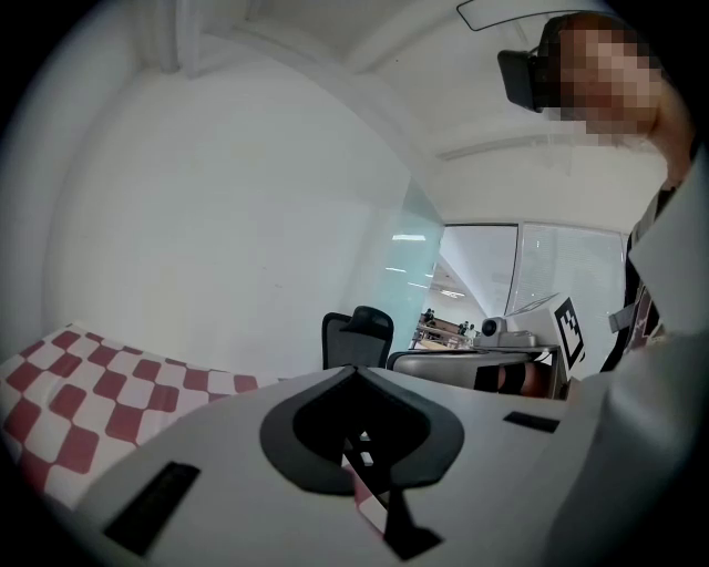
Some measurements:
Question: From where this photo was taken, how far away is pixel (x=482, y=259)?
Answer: about 1.96 m

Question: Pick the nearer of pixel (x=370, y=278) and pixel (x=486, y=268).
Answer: pixel (x=370, y=278)

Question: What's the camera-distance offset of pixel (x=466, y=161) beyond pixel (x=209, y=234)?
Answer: about 0.96 m

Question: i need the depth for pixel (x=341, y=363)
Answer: about 0.88 m

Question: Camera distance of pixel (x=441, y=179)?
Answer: about 1.93 m

